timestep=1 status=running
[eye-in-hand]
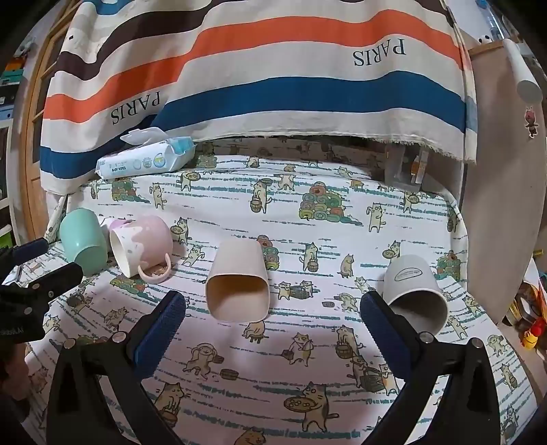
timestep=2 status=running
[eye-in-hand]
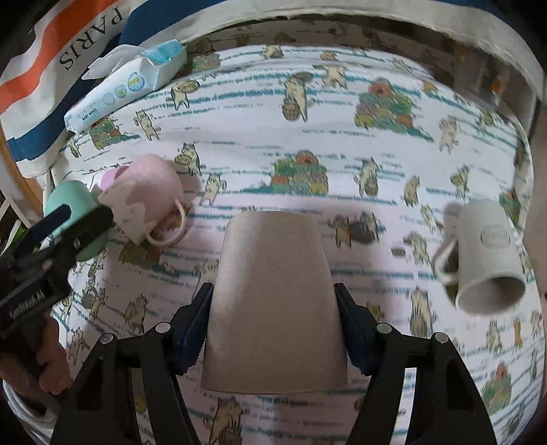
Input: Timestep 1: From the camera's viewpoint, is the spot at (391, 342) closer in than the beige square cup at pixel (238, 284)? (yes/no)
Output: Yes
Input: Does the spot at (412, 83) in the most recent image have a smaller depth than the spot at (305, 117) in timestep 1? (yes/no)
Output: Yes
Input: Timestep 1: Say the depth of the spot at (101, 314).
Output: 189 millimetres
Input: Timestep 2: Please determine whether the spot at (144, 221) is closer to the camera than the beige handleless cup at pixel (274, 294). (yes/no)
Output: No
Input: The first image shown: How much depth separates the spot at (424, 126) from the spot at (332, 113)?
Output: 99 millimetres
